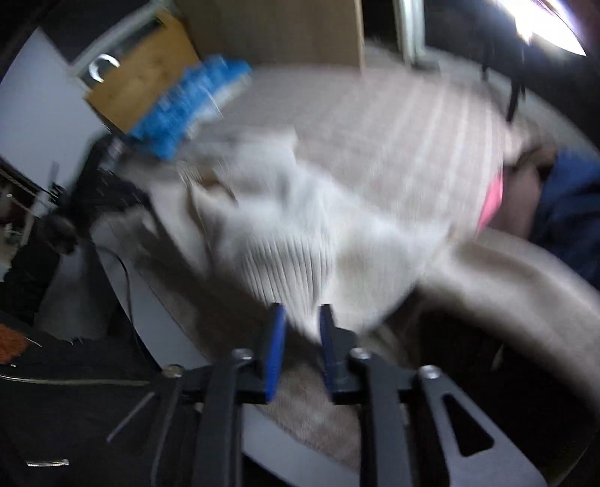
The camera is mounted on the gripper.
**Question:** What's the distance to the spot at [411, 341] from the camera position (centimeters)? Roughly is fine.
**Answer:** 19

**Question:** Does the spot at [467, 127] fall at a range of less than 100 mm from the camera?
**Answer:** no

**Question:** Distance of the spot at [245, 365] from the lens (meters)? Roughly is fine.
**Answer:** 0.07

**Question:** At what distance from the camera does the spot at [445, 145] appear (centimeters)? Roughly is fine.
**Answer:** 26

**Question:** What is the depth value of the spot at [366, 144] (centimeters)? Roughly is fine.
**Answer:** 29

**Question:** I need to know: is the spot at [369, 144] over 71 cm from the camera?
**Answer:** no

